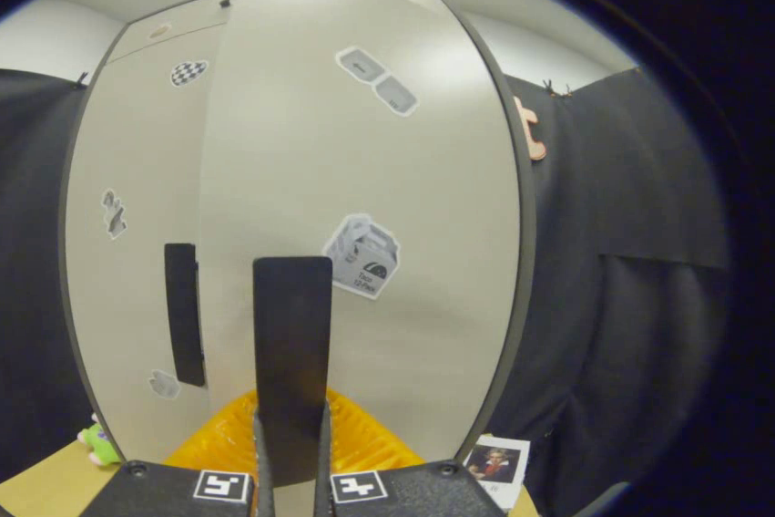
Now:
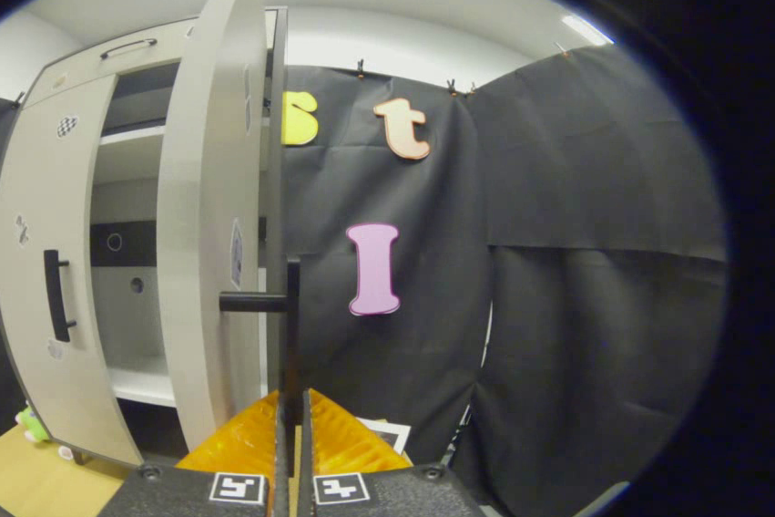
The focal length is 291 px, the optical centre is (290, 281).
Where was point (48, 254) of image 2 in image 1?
[173, 251]
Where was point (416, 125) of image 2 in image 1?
[531, 124]
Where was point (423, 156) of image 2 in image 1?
[541, 157]
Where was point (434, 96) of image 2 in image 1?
[538, 95]
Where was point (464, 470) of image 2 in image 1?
[535, 480]
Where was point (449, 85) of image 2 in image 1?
[546, 85]
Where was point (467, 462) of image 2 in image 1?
[539, 473]
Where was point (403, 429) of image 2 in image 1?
[524, 445]
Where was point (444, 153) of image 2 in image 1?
[557, 156]
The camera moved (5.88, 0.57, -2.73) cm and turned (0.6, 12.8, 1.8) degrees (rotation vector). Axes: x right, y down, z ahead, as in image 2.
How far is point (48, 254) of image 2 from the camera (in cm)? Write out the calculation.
In image 1: (173, 251)
Lens distortion: too large to triangulate
Depth ~ 9.2 cm
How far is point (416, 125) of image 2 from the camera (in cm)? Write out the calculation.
In image 1: (531, 124)
Lens distortion: too large to triangulate
Depth ~ 25.8 cm
